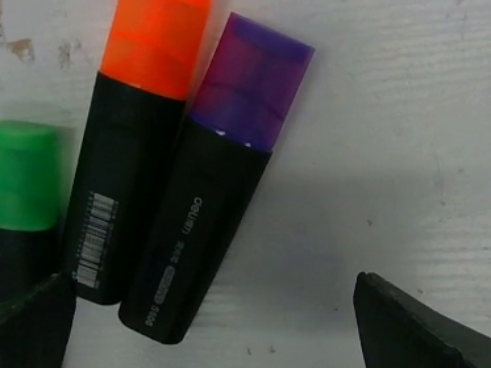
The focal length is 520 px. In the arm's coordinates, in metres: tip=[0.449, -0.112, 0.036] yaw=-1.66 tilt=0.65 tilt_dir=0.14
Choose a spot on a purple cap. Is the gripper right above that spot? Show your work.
Purple cap: at (252, 80)
Spot straight below the gripper: (234, 257)
Gap right in the image ~ 0.008 m
Gap up in the image ~ 0.057 m
Image right, in the arm's axes = (cos(yaw), sin(yaw)) = (cos(-1.66), sin(-1.66)) = (-0.089, -0.996)
Image up, in the arm's axes = (-sin(yaw), cos(yaw)) = (0.996, -0.089)
Move = gap right * image right + gap up * image up = 0.008 * (-0.089, -0.996) + 0.057 * (0.996, -0.089) = (0.056, -0.013) m
Goal = tip + move = (0.449, -0.112) + (0.056, -0.013) = (0.505, -0.125) m
Length of the move = sqrt(0.056**2 + (-0.013)**2) = 0.057 m
Lined up (within 0.02 m)? 0.057 >= 0.02, so no
